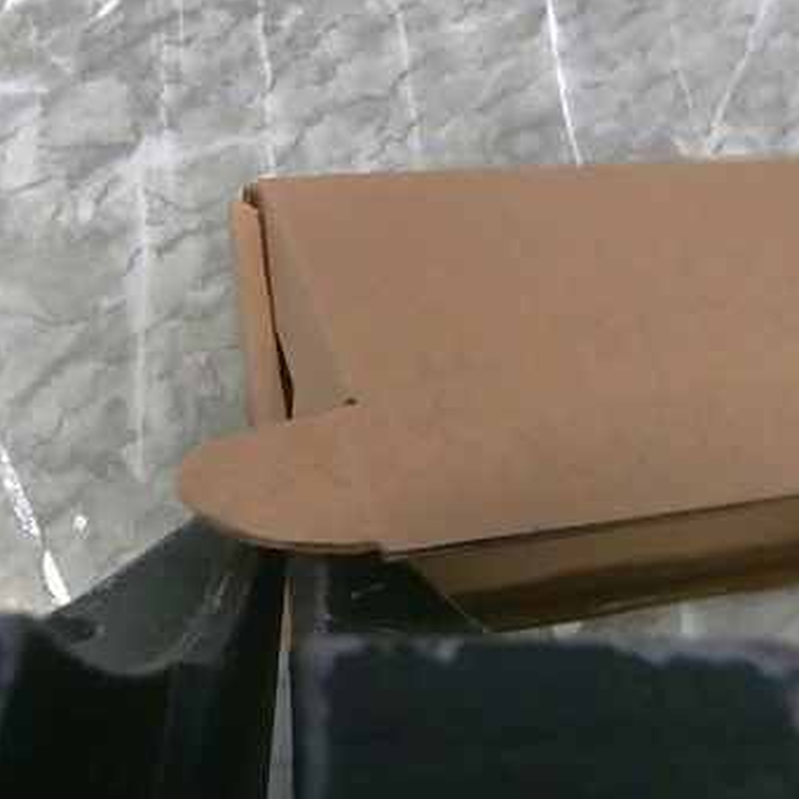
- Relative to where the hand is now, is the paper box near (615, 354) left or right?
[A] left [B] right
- B
